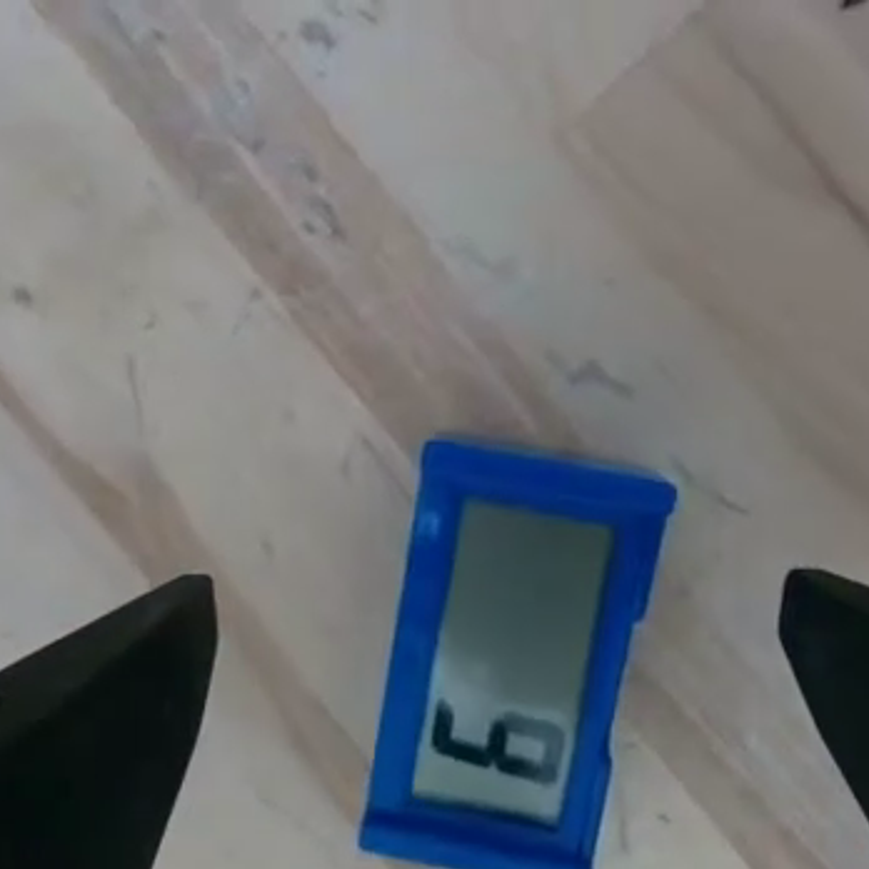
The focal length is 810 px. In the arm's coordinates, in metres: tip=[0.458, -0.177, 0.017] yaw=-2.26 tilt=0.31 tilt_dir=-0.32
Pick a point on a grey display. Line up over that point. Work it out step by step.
Grey display: at (495, 760)
Going straight down, the gripper lands at: (496, 590)
Gap right in the image ≈ 0.000 m
Gap up in the image ≈ -0.025 m
Image right, in the arm's axes = (cos(yaw), sin(yaw)) = (cos(-2.26), sin(-2.26)) = (-0.636, -0.772)
Image up, in the arm's axes = (-sin(yaw), cos(yaw)) = (0.772, -0.636)
Move = gap right * image right + gap up * image up = 0.000 * (-0.636, -0.772) + (-0.025) * (0.772, -0.636) = (-0.019, 0.016) m
Target = tip + move = (0.458, -0.177) + (-0.019, 0.016) = (0.439, -0.161) m
Length of the move = sqrt((-0.019)^2 + 0.016^2) = 0.025 m
Lined up already (within 0.02 m)? 0.025 >= 0.02, so no
